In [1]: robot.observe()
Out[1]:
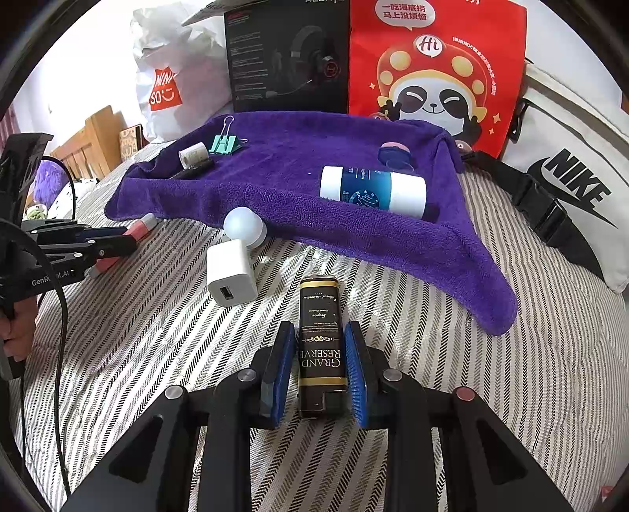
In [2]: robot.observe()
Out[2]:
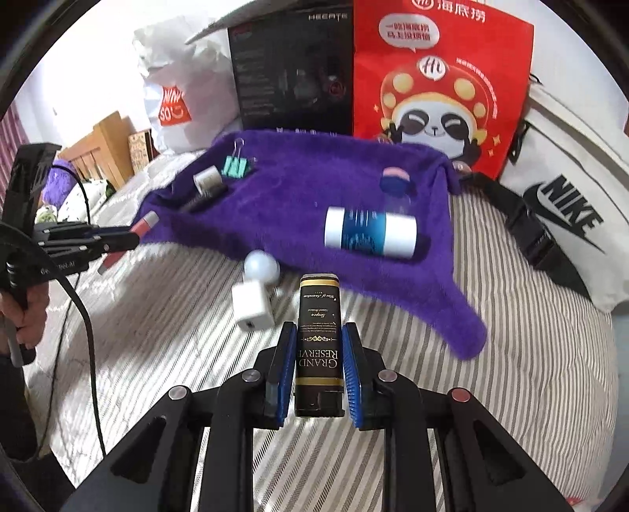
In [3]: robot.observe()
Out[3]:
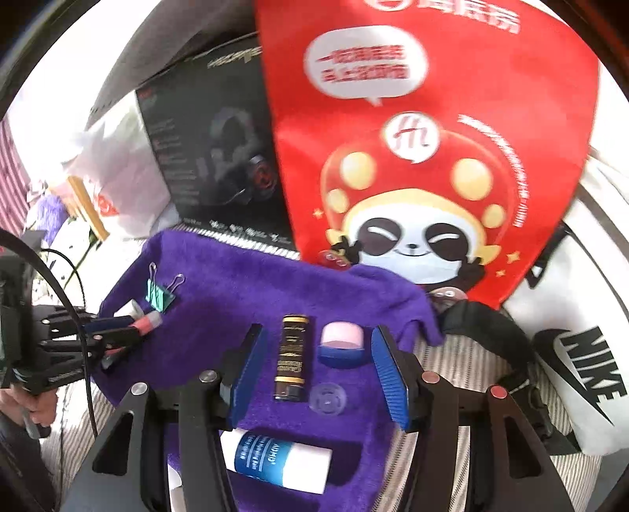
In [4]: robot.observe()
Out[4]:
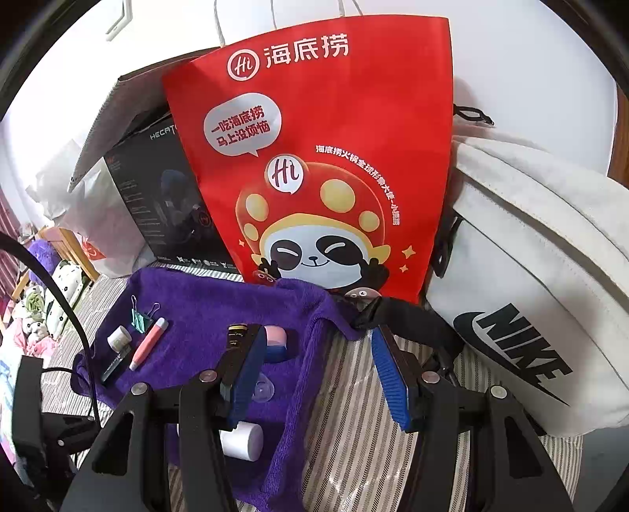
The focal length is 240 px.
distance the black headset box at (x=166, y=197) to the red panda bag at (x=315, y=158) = 22 centimeters.
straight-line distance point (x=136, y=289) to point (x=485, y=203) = 46 centimeters.
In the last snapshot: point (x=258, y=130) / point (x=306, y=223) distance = 9 centimeters.
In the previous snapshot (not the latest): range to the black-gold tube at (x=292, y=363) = 18 centimeters.
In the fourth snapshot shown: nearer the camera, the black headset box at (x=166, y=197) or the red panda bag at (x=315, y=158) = The red panda bag.
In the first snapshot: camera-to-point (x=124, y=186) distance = 19 centimeters.
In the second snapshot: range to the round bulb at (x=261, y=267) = 17 centimeters.
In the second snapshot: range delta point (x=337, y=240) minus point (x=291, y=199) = -7 centimeters.
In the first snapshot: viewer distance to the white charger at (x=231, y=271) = 12 centimeters.
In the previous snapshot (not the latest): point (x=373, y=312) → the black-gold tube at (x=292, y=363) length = 8 centimeters.
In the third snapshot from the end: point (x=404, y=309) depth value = 18 centimeters.
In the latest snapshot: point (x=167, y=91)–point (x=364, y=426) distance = 35 centimeters.
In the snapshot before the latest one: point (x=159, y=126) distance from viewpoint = 20 centimeters.
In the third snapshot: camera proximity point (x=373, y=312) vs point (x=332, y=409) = Point (x=332, y=409).
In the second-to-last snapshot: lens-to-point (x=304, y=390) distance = 17 centimeters.
